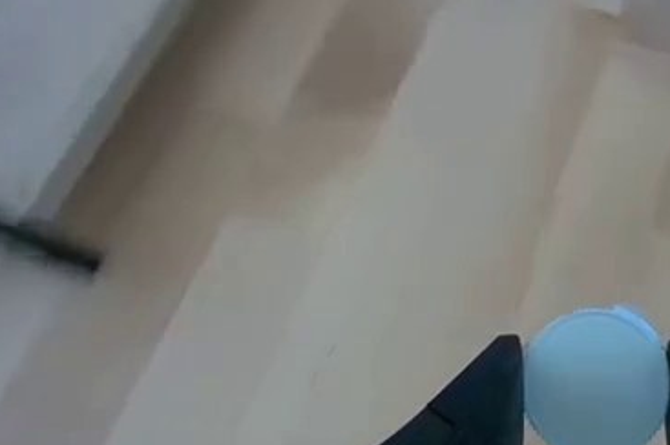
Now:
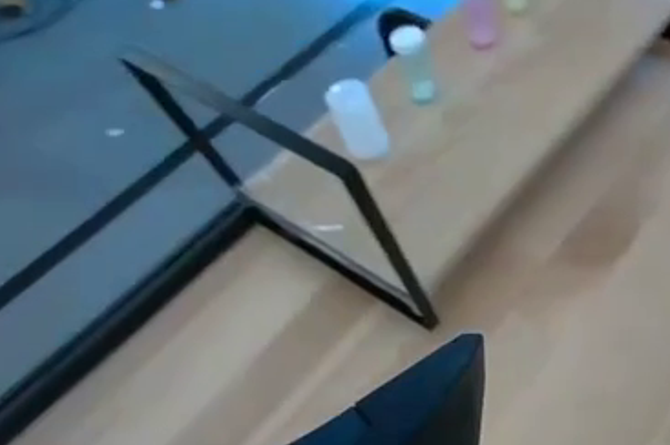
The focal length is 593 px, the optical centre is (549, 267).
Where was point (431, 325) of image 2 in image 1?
[93, 262]
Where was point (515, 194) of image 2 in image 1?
[180, 3]
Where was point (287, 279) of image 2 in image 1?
out of view
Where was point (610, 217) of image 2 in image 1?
[371, 26]
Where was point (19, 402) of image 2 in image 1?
out of view
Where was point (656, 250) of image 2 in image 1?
[452, 68]
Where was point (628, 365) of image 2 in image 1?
[441, 261]
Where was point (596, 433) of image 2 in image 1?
[409, 379]
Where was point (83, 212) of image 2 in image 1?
out of view
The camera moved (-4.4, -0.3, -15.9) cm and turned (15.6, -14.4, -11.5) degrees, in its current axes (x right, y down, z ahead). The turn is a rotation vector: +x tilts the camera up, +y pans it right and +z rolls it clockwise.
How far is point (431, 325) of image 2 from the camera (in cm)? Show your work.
In image 1: (93, 262)
Lens distortion: too large to triangulate
Depth ≈ 44.6 cm
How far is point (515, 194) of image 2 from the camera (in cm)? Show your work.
In image 1: (180, 3)
Lens distortion: small
Corrected for the turn = (180, 3) rotated by (-15.6, 14.4, 11.5) degrees = (416, 153)
Disparity in x = 416 - 515 = -99 px
Pixels from centre = 416 - 549 = -133 px
Depth = (focal length · move right - pixels from centre · move ahead) / disparity = (593 · (-4.4) - (-133) · (-15.9)) / (-99) = (-2609.2 - 2114.7) / (-99) = -4723.9 / (-99) = 47.7 cm
